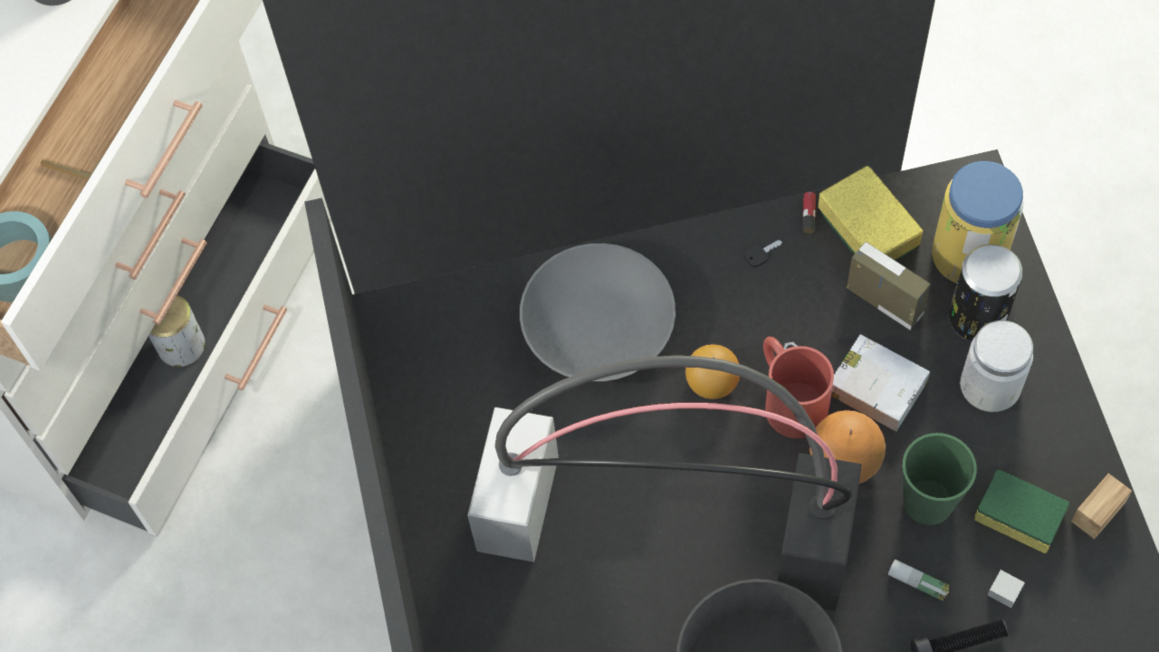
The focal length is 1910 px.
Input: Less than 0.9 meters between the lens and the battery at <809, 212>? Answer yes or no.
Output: No.
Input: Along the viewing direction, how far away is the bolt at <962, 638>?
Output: The bolt at <962, 638> sits about 2.03 meters away.
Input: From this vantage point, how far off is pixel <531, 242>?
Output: It's about 2.79 meters away.
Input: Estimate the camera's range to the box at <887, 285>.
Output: It's 2.18 meters away.
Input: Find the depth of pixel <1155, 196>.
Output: Somewhere near 3.04 meters.
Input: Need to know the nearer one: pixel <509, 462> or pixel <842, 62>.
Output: Pixel <509, 462>, by the look of it.
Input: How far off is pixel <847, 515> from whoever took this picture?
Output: Roughly 1.97 meters from the viewpoint.
